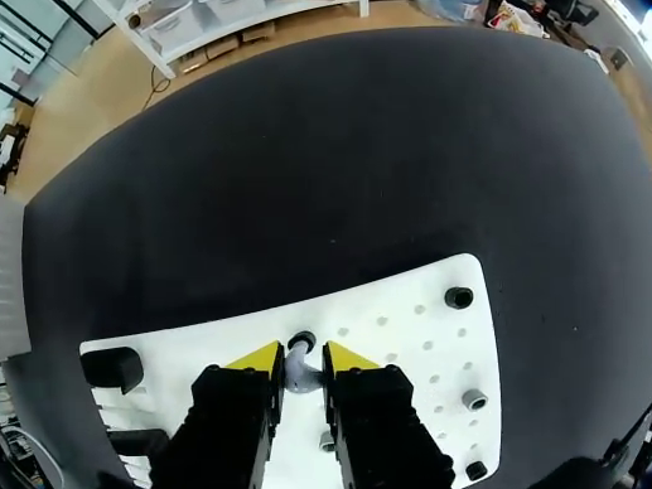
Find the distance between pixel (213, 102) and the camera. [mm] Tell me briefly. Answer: The range from the camera to pixel (213, 102) is 162mm.
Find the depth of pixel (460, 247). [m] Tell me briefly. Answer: Pixel (460, 247) lies at roughly 0.132m from the camera.
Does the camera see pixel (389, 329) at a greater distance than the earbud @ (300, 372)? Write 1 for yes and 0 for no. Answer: 1
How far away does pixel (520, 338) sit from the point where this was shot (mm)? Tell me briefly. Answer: In camera coordinates, pixel (520, 338) has a depth of 119mm.
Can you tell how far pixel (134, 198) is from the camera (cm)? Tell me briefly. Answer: Looking through the camera, pixel (134, 198) is about 16.0cm away.
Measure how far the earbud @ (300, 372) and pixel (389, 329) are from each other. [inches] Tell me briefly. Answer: The earbud @ (300, 372) and pixel (389, 329) are 2.0in apart.
